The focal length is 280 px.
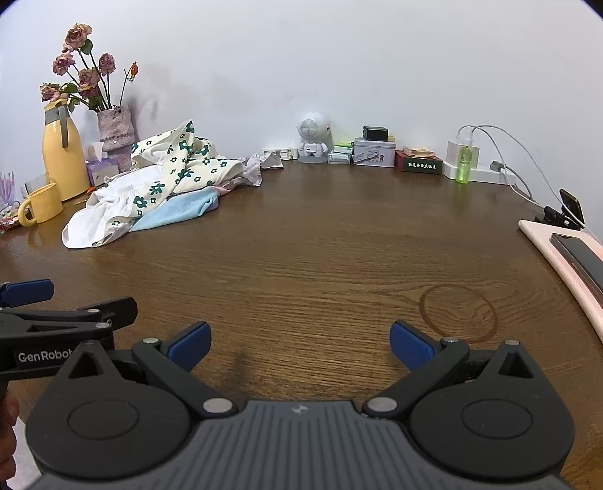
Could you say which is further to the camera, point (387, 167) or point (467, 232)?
point (387, 167)

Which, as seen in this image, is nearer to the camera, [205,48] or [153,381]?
[153,381]

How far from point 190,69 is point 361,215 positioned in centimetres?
73.3

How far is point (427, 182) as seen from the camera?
54.4cm

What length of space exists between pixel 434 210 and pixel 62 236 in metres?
0.610

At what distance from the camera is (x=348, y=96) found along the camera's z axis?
0.650 metres

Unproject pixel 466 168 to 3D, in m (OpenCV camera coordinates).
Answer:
(0.377, -0.201, 0.544)

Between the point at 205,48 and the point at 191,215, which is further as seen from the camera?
the point at 205,48

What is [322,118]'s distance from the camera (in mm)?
646

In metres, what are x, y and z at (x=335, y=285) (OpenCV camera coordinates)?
(0.031, 0.027, 0.251)

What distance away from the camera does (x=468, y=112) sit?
58.3 cm

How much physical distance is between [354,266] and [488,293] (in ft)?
0.466

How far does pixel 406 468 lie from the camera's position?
36mm

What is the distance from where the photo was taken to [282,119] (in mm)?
720

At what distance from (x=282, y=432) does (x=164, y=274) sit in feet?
0.853

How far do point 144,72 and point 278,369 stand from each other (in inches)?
40.09

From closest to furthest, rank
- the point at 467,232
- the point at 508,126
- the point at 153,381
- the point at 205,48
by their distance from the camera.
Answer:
the point at 153,381
the point at 467,232
the point at 508,126
the point at 205,48

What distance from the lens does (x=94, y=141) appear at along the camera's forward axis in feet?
2.719

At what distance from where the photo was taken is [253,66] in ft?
2.134

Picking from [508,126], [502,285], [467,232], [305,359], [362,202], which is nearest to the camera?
[305,359]

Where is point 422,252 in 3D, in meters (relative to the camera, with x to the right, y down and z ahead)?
(0.136, -0.004, 0.297)

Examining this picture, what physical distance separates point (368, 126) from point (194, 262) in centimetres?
60.4

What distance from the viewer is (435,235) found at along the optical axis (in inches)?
13.18
